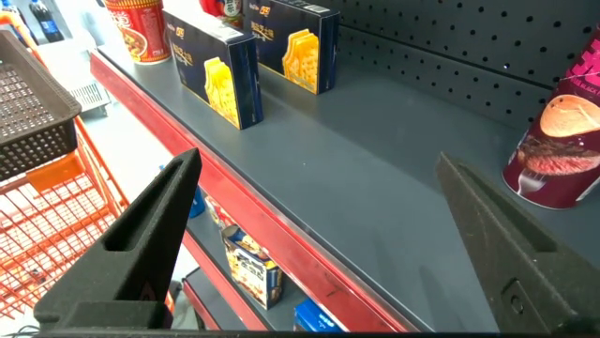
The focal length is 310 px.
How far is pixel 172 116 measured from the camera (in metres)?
0.406

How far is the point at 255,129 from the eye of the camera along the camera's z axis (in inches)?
15.06

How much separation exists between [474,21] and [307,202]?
0.312 m

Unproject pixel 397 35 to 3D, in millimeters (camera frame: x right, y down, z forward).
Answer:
(142, -195, 449)

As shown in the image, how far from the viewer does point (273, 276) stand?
1.711 ft

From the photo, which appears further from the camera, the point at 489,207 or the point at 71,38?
the point at 71,38

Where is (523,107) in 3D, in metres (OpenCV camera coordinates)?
(0.278, -0.075, 0.381)

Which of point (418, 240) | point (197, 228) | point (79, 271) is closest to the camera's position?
point (79, 271)

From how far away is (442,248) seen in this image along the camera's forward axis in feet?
0.864

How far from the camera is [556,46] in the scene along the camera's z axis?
0.338 m

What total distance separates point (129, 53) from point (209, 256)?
43.2 centimetres

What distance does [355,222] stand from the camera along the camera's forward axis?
28.1cm

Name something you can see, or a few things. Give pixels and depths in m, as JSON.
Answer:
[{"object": "grey shelf", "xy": [403, 235], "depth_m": 0.272}, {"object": "maroon canister", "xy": [553, 150], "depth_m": 0.258}]

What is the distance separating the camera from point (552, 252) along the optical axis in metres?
0.078

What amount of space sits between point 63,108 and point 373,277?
1.908ft

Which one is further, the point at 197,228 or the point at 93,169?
the point at 197,228

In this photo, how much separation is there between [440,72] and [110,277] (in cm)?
46.5

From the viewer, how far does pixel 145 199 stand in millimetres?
91
